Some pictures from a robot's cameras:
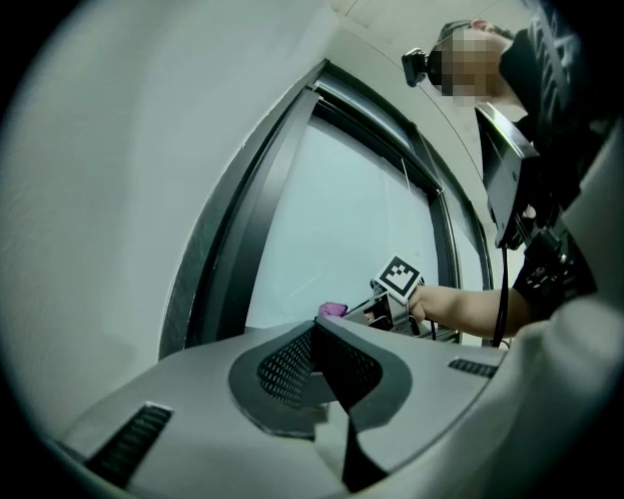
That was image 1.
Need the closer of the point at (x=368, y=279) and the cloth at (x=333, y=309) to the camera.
cloth at (x=333, y=309)

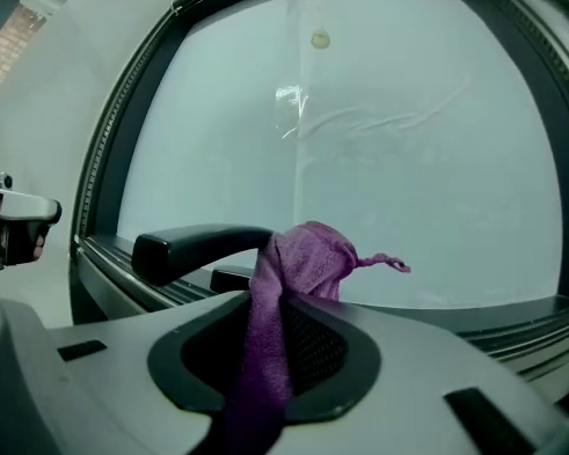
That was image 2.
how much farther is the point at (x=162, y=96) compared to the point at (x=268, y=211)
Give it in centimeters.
9.6

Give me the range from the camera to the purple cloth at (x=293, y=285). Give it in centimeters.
10.5

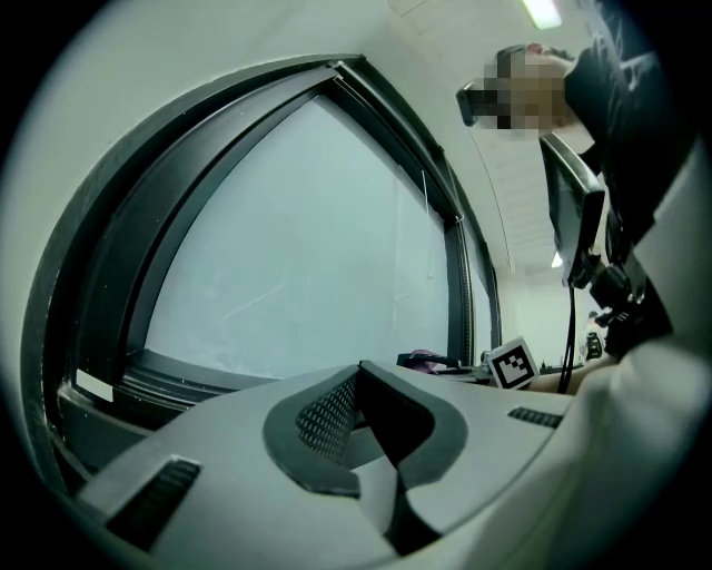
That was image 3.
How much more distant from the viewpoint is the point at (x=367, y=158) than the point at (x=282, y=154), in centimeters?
19.2

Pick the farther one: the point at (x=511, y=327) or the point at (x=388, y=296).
point at (x=511, y=327)

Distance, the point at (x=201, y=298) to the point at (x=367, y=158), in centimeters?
53.4

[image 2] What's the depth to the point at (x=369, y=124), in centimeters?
17.4

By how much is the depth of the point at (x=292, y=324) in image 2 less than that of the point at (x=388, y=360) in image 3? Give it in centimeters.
25.1

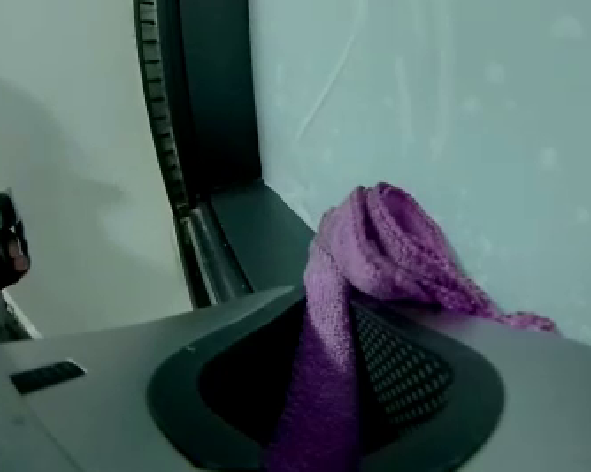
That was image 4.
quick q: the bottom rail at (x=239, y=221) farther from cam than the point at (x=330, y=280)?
yes

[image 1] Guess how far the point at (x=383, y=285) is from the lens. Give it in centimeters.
22.9

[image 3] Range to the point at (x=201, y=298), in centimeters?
15.1

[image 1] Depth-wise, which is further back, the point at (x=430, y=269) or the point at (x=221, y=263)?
point at (x=430, y=269)

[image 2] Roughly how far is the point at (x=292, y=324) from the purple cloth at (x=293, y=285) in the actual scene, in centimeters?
2.3

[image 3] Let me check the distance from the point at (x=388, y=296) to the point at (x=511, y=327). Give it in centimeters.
353.9

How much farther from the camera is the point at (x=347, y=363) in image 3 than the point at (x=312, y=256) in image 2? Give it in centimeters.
17.0

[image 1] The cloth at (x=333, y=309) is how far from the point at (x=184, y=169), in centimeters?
35.2

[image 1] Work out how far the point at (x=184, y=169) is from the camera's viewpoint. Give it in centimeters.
16.0

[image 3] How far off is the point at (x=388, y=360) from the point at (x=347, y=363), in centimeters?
11.5

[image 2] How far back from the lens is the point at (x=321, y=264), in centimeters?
10.6

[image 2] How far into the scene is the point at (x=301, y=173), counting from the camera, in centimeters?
19.6

